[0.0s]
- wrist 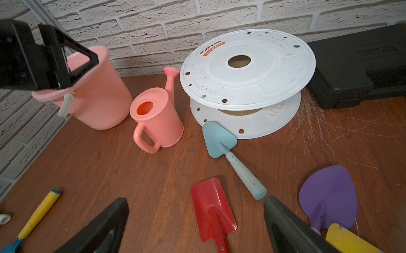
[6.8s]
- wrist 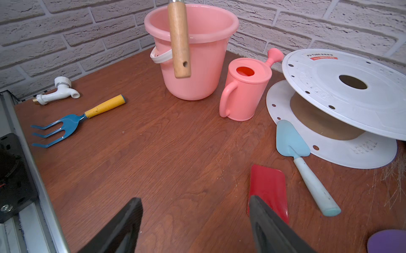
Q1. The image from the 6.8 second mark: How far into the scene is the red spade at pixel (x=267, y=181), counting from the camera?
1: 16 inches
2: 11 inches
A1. 2

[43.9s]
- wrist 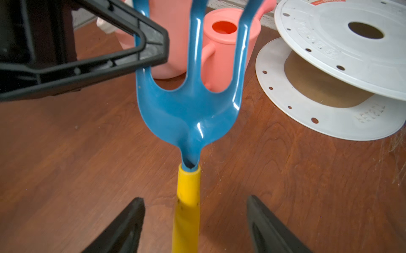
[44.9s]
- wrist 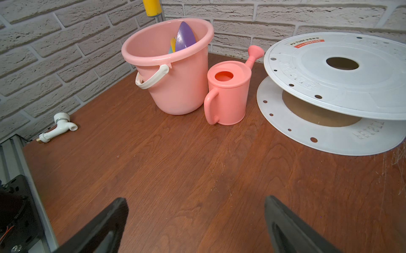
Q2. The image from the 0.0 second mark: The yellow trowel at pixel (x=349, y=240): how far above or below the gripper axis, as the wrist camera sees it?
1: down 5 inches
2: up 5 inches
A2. 1

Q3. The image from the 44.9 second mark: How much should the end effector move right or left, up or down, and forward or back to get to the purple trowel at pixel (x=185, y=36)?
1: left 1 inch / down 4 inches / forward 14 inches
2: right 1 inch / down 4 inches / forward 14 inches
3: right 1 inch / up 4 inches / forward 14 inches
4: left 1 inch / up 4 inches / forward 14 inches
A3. 4

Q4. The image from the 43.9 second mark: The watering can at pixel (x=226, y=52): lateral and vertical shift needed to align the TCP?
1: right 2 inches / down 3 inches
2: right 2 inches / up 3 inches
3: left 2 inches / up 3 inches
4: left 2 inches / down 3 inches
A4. 2

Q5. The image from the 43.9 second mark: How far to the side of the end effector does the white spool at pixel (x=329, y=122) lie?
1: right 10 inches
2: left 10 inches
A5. 1

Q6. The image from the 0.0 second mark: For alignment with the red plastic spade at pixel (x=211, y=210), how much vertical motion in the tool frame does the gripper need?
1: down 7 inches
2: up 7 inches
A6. 1

